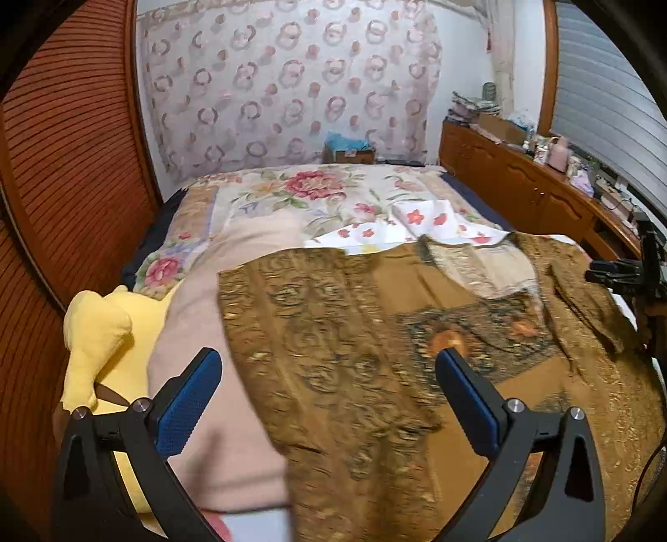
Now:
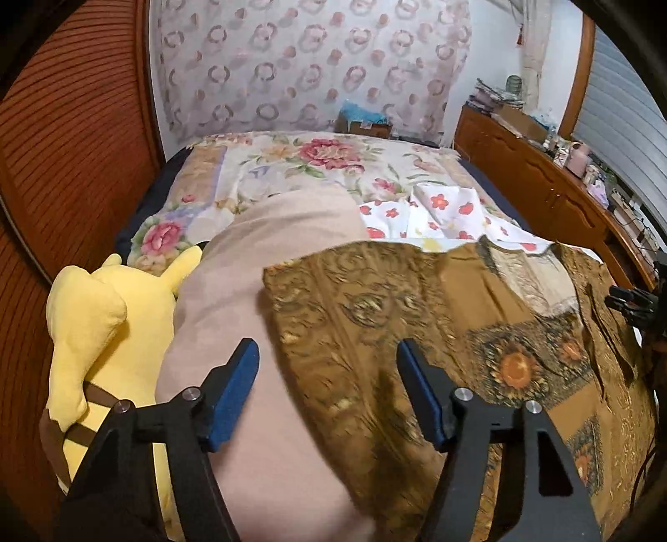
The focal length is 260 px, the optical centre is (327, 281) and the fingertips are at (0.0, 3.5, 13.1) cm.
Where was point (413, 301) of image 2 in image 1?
[333, 290]
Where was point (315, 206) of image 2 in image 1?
[262, 227]
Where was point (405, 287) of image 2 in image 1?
[328, 280]
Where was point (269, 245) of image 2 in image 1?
[226, 259]
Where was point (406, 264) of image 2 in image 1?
[332, 263]
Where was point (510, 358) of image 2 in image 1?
[441, 336]
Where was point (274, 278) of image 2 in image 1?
[224, 278]
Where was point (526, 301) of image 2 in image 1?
[468, 287]
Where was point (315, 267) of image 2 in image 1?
[251, 269]
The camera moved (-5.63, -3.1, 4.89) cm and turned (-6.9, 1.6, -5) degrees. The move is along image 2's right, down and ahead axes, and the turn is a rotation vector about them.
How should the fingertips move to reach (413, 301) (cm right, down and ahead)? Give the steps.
Match in image 1: (333, 290)
Lens distortion: small
Without the rotation = (333, 290) rotated by (6.9, -1.6, 5) degrees = (326, 259)
Shift in x = 326 − 413 = -87 px
Pixels from centre = 326 − 327 = -1 px
Depth = (focal length × move right − pixels from centre × move ahead) / shift = (260 × (-5.63) − (-1) × 4.89) / (-87) = (-1463.8 − (-4.89)) / (-87) = -1458.91 / (-87) = 16.8 cm
Right of the camera ≈ 5.8 cm
Down from the camera ≈ 1.3 cm
Offset = (right, down, depth) − fingertips = (5.8, 1.3, 16.8) − (0.0, 3.5, 13.1) = (5.8, -2.2, 3.7) cm
Would the fingertips close on that exact spot? no
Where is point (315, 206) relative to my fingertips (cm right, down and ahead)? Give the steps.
Match in image 1: (262, 227)
Lens distortion: small
Without the rotation = (262, 227) rotated by (6.9, -1.6, 5) degrees = (258, 187)
Shift in x = 258 − 315 = -57 px
Pixels from centre = 258 − 327 = -69 px
Depth = (focal length × move right − pixels from centre × move ahead) / shift = (260 × (-5.63) − (-69) × 4.89) / (-57) = (-1463.8 − (-337.41)) / (-57) = -1126.39 / (-57) = 19.8 cm
Right of the camera = (x − centre x) × depth / focal length = (315 − 327) × 19.8 / 260 = -0.9 cm
Down from the camera = (y − centre y) × depth / focal length = (206 − 281) × 19.8 / 260 = -5.7 cm
Offset = (right, down, depth) − fingertips = (-0.9, -5.7, 19.8) − (0.0, 3.5, 13.1) = (-0.9, -9.2, 6.7) cm
Would the fingertips close on that exact spot? no
